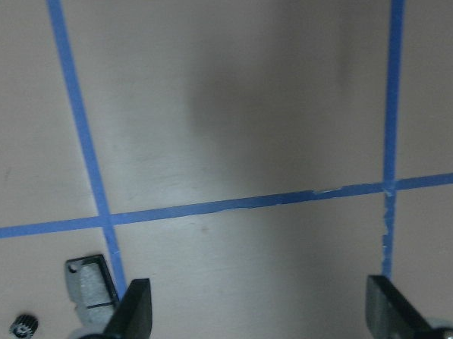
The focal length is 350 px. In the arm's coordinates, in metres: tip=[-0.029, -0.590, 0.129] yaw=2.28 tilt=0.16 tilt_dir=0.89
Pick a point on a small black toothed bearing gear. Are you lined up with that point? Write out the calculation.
Small black toothed bearing gear: pixel (23, 328)
Going straight down, the gripper lands at: (239, 183)
Offset right in the image ≈ -0.202 m
Offset up in the image ≈ -0.135 m
Image right, in the arm's axes = (cos(yaw), sin(yaw)) = (cos(2.28), sin(2.28)) = (-0.651, 0.759)
Image up, in the arm's axes = (-sin(yaw), cos(yaw)) = (-0.759, -0.651)
Move = offset right × image right + offset up × image up = -0.202 × (-0.651, 0.759) + (-0.135) × (-0.759, -0.651) = (0.234, -0.065) m
Target = tip + move = (-0.029, -0.590) + (0.234, -0.065) = (0.205, -0.655) m
Distance to move = √(0.234² + (-0.065)²) = 0.243 m
Lined up (within 0.02 m)? 0.243 ≥ 0.02, so no
